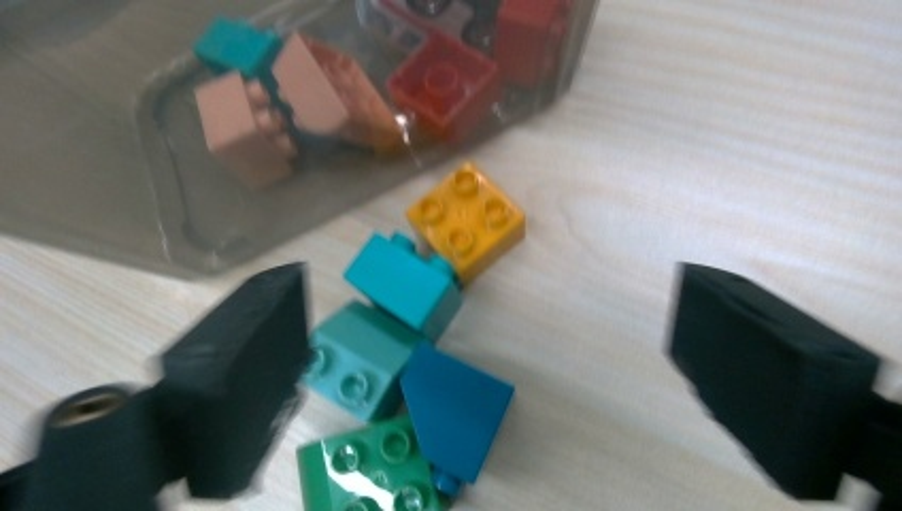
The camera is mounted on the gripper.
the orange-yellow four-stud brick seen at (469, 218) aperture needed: 3.4 cm
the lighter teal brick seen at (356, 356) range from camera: 14.4 cm
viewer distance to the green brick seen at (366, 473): 14.0 cm
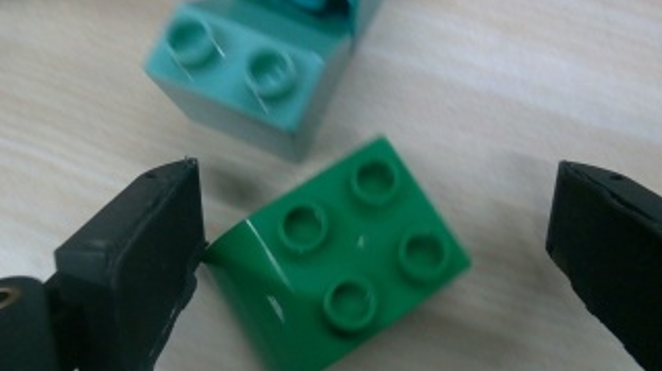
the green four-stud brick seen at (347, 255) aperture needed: 2.9 cm
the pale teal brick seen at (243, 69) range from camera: 8.1 cm
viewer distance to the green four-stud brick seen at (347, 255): 8.2 cm
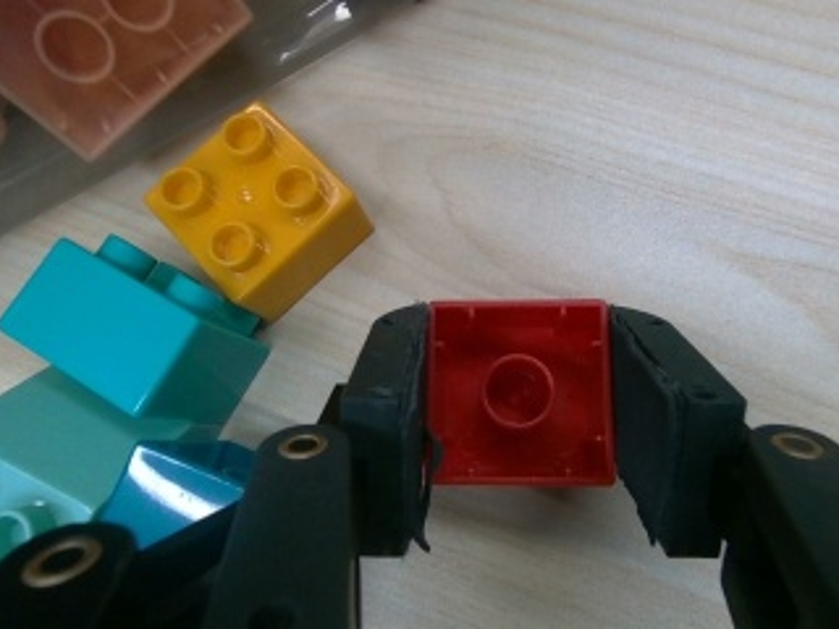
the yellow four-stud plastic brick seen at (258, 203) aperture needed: 3.1 cm
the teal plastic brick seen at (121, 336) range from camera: 9.6 cm
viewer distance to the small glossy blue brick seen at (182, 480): 8.9 cm
